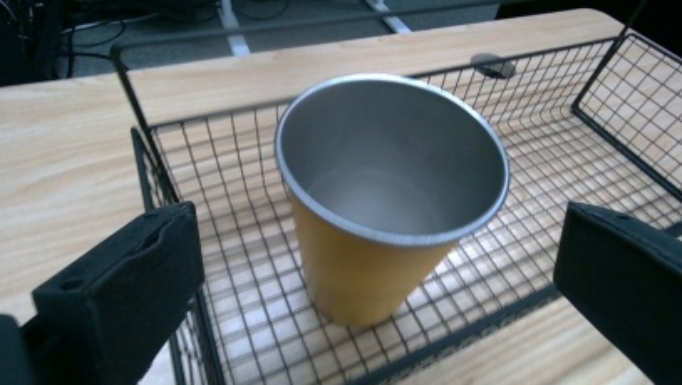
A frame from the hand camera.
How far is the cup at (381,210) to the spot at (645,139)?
About 0.301 m.
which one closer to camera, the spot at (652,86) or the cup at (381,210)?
The cup at (381,210).
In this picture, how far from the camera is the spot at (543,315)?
About 0.218 m.
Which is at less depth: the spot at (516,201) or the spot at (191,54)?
The spot at (516,201).
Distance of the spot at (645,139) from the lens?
About 0.333 m.
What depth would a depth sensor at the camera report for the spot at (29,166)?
About 0.251 m.
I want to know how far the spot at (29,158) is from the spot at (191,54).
About 1.334 m.
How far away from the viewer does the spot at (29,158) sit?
About 0.255 m.
